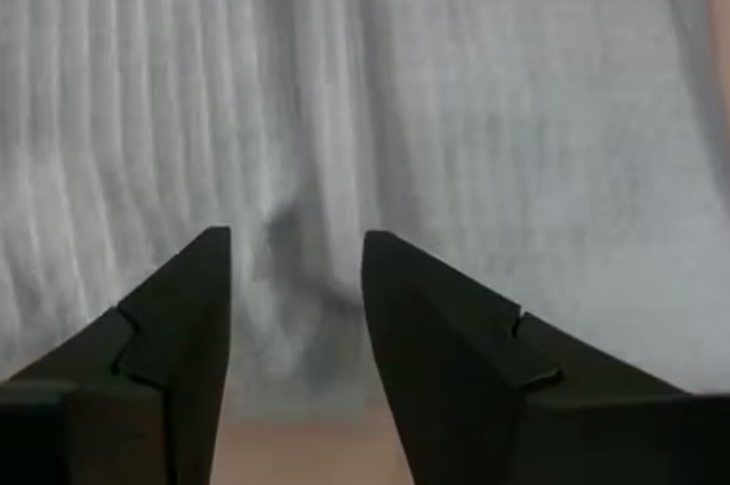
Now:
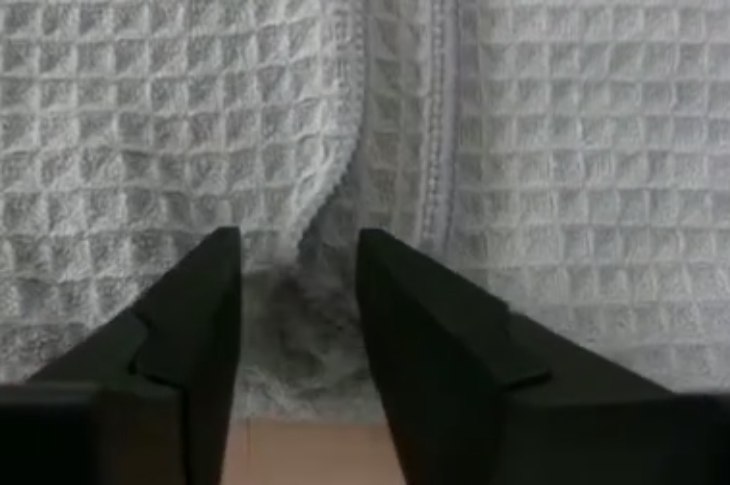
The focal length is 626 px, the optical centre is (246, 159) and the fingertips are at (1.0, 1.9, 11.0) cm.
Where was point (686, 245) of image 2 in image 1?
[554, 269]
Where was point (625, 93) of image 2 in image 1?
[498, 153]
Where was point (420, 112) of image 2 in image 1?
[347, 159]
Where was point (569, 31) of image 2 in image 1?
[453, 103]
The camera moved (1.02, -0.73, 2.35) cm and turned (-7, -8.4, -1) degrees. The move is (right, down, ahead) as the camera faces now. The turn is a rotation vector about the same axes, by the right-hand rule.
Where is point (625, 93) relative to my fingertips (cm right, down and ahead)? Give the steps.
Same point in image 1: (498, 153)
Lens distortion: small, but the shift is too small to rely on once the turn is undone
Estimated depth ~ 12.4 cm
Right of the camera = (x - centre x) * depth / focal length = (625 - 246) * 12.4 / 626 = 7.5 cm
Down from the camera = (y - centre y) * depth / focal length = (93 - 159) * 12.4 / 626 = -1.3 cm
From the fingertips = (right, down, depth) - fingertips = (7.5, -1.3, 12.4) - (1.0, 1.9, 11.0) = (6.5, -3.2, 1.4) cm
Between the fingers? no
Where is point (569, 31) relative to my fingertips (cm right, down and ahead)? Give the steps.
Same point in image 1: (453, 103)
Lens distortion: small, but the shift is too small to rely on once the turn is undone
Estimated depth ~ 12.6 cm
Right of the camera = (x - centre x) * depth / focal length = (569 - 246) * 12.6 / 626 = 6.5 cm
Down from the camera = (y - centre y) * depth / focal length = (31 - 159) * 12.6 / 626 = -2.6 cm
From the fingertips = (right, down, depth) - fingertips = (6.5, -2.6, 12.6) - (1.0, 1.9, 11.0) = (5.5, -4.5, 1.6) cm
Between the fingers? no
